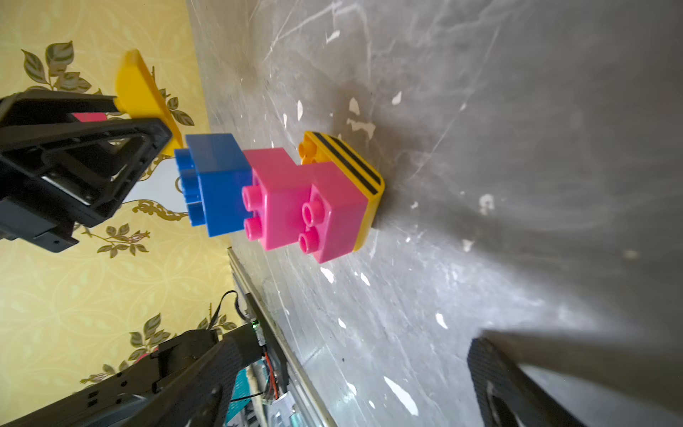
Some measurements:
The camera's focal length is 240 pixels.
<question>Suppose you skip the blue brick near <214, 168> except when it is farther from the camera than the separate yellow lego brick near <138, 100>. Do you skip the blue brick near <214, 168>?
[A] no
[B] yes</question>
<answer>B</answer>
<question>The separate yellow lego brick near <138, 100> would end up on which side, left or right, if the picture were turned through 360°?
[A] left
[B] right</question>
<answer>A</answer>
<question>Under the rule 'ignore the blue brick near <214, 168> unless it is the nearer of it and the separate yellow lego brick near <138, 100> to the lens', is the blue brick near <214, 168> ignored?
[A] yes
[B] no</question>
<answer>B</answer>
<question>Where would the separate yellow lego brick near <138, 100> land, top or bottom, once the image is given a quarter-turn clockwise?
[A] bottom
[B] top</question>
<answer>B</answer>
